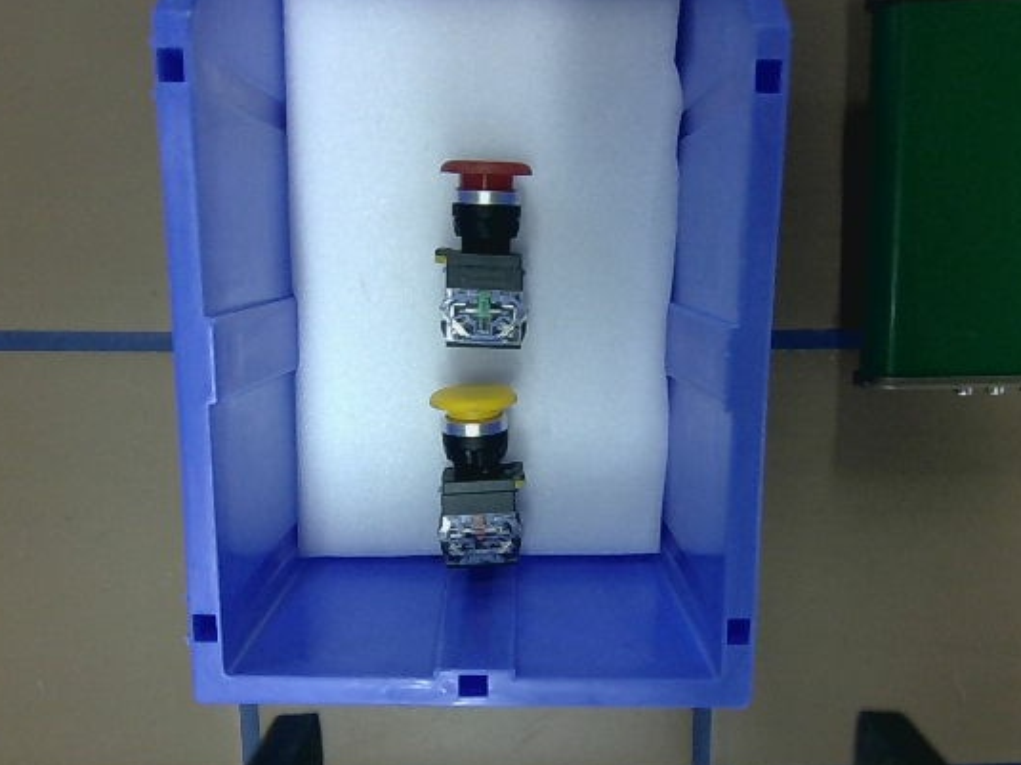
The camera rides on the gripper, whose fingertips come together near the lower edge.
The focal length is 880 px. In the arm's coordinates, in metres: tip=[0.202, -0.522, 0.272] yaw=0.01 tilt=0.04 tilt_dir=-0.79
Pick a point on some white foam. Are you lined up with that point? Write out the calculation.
White foam: at (415, 77)
Spot straight below the gripper: (542, 458)
Gap right in the picture ≈ -0.051 m
Gap up in the picture ≈ 0.172 m
Picture right, in the arm's axes = (cos(yaw), sin(yaw)) = (cos(0.01), sin(0.01)) = (1.000, 0.010)
Picture up, in the arm's axes = (-sin(yaw), cos(yaw)) = (-0.010, 1.000)
Move = gap right × picture right + gap up × picture up = -0.051 × (1.000, 0.010) + 0.172 × (-0.010, 1.000) = (-0.053, 0.171) m
Goal = tip + move = (0.202, -0.522) + (-0.053, 0.171) = (0.149, -0.351) m
Distance to move = √((-0.053)² + 0.171²) = 0.179 m
Lined up (within 0.02 m)? 0.179 ≥ 0.02, so no
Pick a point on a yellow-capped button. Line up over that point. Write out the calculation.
Yellow-capped button: at (466, 401)
Spot straight below the gripper: (542, 458)
Gap right in the picture ≈ -0.033 m
Gap up in the picture ≈ 0.032 m
Picture right, in the arm's axes = (cos(yaw), sin(yaw)) = (cos(0.01), sin(0.01)) = (1.000, 0.010)
Picture up, in the arm's axes = (-sin(yaw), cos(yaw)) = (-0.010, 1.000)
Move = gap right × picture right + gap up × picture up = -0.033 × (1.000, 0.010) + 0.032 × (-0.010, 1.000) = (-0.033, 0.032) m
Goal = tip + move = (0.202, -0.522) + (-0.033, 0.032) = (0.169, -0.490) m
Distance to move = √((-0.033)² + 0.032²) = 0.046 m
Lined up already (within 0.02 m)? 0.046 ≥ 0.02, so no
